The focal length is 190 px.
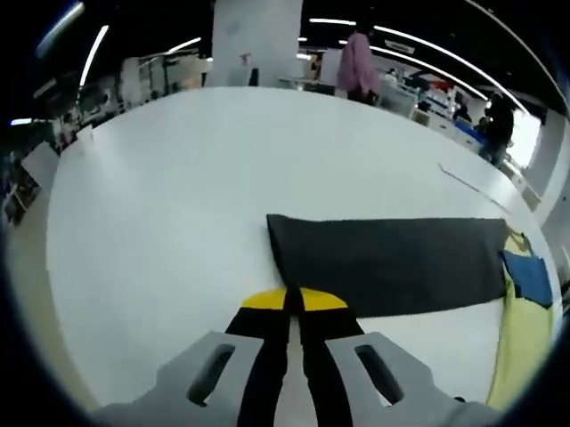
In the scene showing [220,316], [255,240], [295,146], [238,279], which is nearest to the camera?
[220,316]

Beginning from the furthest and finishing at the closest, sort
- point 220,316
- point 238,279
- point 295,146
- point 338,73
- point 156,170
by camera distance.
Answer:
1. point 338,73
2. point 295,146
3. point 156,170
4. point 238,279
5. point 220,316

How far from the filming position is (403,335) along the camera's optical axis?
0.10 m

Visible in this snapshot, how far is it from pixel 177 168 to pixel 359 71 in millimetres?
1650

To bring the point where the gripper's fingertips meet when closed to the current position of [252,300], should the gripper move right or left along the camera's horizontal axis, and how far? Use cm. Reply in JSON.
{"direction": "left", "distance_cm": 1.9}

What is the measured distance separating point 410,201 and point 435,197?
7.4cm

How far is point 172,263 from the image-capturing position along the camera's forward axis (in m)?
0.13

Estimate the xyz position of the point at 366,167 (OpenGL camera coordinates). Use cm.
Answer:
(12.1, 6.8, -29.0)

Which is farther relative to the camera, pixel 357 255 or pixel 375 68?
pixel 375 68

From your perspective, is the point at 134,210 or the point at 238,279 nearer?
the point at 238,279

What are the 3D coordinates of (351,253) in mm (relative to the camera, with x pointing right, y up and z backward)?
(50, -38, -153)

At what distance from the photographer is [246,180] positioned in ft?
0.76

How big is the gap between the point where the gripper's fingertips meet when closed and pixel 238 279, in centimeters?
3.9

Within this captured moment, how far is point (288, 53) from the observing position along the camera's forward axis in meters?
2.06

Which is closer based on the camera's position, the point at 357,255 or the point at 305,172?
the point at 357,255

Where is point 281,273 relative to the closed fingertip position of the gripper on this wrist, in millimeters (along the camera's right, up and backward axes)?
(-6, 2, -11)

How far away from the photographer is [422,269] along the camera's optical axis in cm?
14.1

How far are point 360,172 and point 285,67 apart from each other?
2740mm

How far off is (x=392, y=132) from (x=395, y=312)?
534 mm

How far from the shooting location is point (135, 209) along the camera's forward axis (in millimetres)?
170

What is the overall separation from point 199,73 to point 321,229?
367.8 centimetres

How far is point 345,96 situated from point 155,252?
1.84 m

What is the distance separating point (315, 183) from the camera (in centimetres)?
23.8

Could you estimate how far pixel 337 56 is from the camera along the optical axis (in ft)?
5.20

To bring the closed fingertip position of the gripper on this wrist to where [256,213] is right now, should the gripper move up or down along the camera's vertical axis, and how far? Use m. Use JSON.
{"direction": "up", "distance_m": 0.045}

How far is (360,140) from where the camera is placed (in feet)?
1.25

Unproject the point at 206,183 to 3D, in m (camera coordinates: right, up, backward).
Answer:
(-0.110, 0.032, -0.220)
